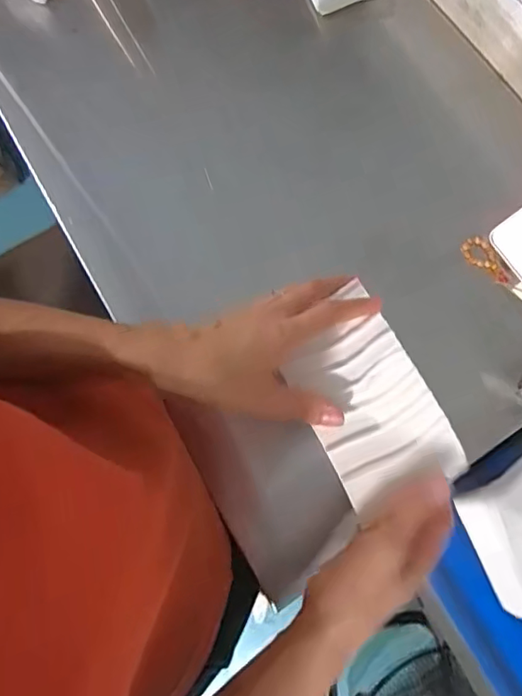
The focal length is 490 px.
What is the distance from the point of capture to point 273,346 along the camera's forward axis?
14.44 inches

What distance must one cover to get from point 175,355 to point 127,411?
0.292 ft

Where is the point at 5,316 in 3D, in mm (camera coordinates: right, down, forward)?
(-180, -32, 389)

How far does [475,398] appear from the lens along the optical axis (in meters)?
0.470

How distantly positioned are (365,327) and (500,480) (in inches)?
7.21

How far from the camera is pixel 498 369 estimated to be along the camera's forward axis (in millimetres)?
466

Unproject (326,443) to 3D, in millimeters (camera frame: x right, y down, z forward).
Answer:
(56, 65, 399)

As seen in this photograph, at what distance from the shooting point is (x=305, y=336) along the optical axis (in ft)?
1.217

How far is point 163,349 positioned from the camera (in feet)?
1.196

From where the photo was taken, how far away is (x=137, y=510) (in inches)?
12.98

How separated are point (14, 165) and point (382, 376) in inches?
56.67

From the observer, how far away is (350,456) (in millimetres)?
395

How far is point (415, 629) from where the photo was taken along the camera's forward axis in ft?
4.147

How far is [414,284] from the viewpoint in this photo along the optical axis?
1.629 feet

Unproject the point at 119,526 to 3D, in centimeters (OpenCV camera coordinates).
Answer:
(-7.3, 9.0, 31.2)
